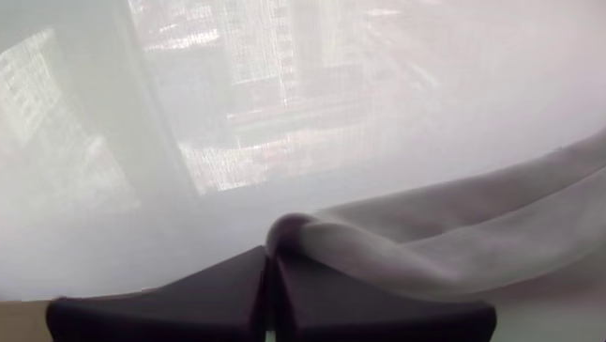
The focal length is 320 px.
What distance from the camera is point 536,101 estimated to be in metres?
0.454

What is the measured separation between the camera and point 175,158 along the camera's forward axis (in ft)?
1.205

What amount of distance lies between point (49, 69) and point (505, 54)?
0.575 m

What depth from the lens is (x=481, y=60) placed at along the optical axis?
37.9 cm

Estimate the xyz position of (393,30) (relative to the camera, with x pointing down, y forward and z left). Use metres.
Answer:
(-0.155, 0.328, -0.104)

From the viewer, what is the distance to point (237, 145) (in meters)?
0.379

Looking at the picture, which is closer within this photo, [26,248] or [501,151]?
[26,248]

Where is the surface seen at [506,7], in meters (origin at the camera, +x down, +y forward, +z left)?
(-0.214, 0.330, -0.279)

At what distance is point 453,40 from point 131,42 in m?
0.368

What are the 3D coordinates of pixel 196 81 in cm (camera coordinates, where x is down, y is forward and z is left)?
(-9.3, 31.3, 10.9)

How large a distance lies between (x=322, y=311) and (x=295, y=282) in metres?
0.021

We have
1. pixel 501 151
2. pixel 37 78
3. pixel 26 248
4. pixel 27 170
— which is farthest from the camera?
pixel 501 151

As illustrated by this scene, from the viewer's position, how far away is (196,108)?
1.094ft

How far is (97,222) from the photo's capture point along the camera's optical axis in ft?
1.289

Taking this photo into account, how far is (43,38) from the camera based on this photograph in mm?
224

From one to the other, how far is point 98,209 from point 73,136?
121 millimetres

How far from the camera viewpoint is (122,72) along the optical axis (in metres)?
0.281

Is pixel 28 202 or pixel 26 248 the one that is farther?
pixel 26 248

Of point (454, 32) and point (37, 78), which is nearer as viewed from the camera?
point (37, 78)

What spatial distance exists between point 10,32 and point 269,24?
276 millimetres

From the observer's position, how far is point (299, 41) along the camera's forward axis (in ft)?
1.031

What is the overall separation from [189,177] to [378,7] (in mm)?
300

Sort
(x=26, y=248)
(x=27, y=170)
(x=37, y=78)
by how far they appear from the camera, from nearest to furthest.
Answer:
(x=37, y=78)
(x=27, y=170)
(x=26, y=248)
